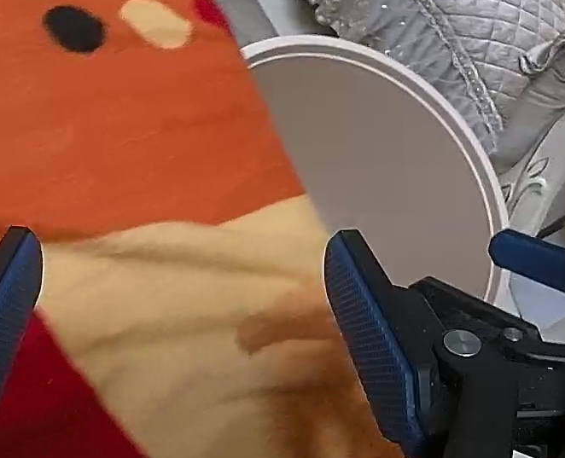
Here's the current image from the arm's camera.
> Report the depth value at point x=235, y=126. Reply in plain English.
The camera is separated from point x=235, y=126 by 23.3 cm.
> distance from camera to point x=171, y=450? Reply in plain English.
Seen from the camera, point x=171, y=450 lies at a depth of 16.7 cm.
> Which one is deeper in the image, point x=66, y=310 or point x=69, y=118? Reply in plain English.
Between point x=69, y=118 and point x=66, y=310, the object deeper in the scene is point x=69, y=118.
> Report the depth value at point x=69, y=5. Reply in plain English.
From the lens, point x=69, y=5 is about 22.1 cm away.
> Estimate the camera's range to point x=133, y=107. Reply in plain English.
From the lens, point x=133, y=107 is about 21.3 cm away.
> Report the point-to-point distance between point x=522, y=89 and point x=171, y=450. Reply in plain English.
The vector from point x=522, y=89 to point x=171, y=450 has a length of 68.1 cm.
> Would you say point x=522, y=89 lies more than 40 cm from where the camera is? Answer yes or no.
yes
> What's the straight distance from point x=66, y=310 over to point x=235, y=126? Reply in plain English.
The actual distance between point x=66, y=310 and point x=235, y=126 is close to 11.1 cm.
